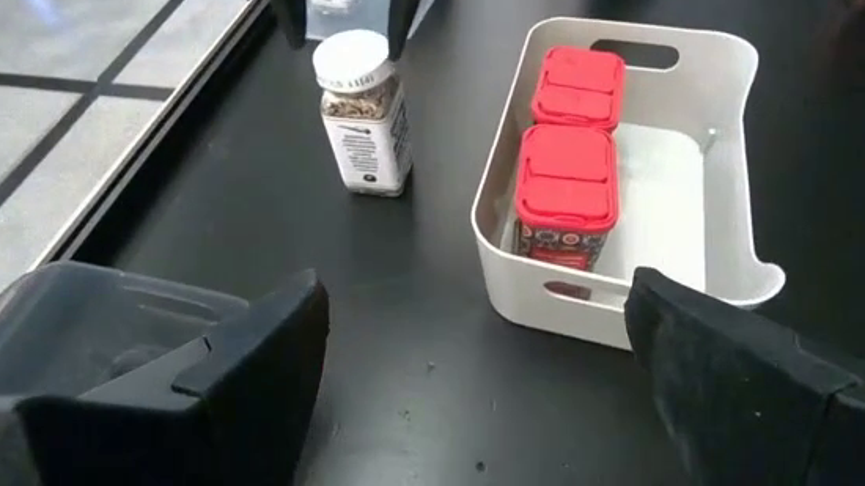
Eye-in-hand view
Input: Which sits in front relative to the camera, the white-lidded jar at (364,109) or the red blocky spice container at (566,184)?
Output: red blocky spice container
Input: With the gripper opened to 8 centimetres, will the white lid at (353,66) fit between the fingers?
Output: yes
Input: Grasp planning: width of the white-lidded jar at (364,109)? In centimetres, please. Just the number.
Output: 5.1
